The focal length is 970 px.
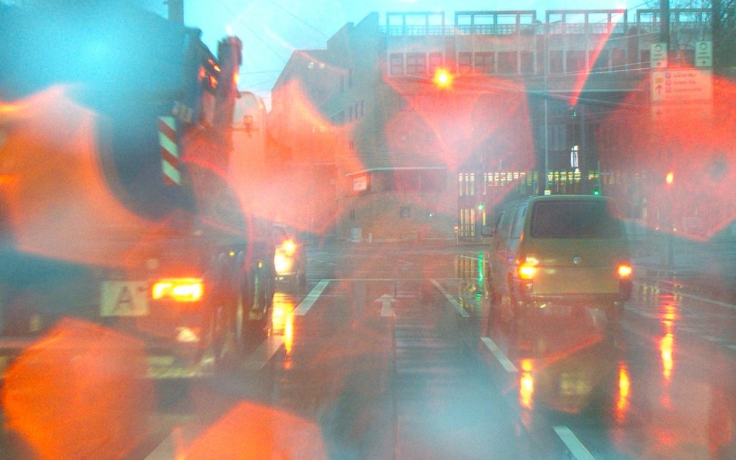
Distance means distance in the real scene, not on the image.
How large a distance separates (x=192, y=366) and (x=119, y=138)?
218 centimetres

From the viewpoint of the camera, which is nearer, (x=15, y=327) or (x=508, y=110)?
(x=15, y=327)

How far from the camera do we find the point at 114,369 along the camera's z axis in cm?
827

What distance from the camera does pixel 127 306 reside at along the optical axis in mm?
8372

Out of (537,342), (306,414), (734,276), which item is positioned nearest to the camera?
(306,414)

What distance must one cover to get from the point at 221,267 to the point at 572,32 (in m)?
29.2

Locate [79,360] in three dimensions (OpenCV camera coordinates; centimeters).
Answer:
(-240, 104, 828)

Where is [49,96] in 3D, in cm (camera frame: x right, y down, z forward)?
(-286, -114, 890)

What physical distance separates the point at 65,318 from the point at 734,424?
3057 cm

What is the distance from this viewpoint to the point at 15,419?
8220mm

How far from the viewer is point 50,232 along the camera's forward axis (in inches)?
361

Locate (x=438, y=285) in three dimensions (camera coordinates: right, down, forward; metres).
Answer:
(1.06, 0.80, 14.54)

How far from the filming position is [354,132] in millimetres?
9414

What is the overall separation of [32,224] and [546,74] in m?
28.6

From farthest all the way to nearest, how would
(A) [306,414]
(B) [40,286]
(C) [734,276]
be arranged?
(C) [734,276], (B) [40,286], (A) [306,414]

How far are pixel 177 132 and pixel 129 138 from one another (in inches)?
17.3

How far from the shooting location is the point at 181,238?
9.14 meters

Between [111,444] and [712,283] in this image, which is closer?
[111,444]

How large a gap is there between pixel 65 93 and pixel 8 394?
256 centimetres

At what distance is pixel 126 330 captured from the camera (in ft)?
27.4

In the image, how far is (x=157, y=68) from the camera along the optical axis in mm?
8952

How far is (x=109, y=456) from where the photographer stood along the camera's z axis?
27.2 ft

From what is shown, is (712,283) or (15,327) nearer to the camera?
(15,327)
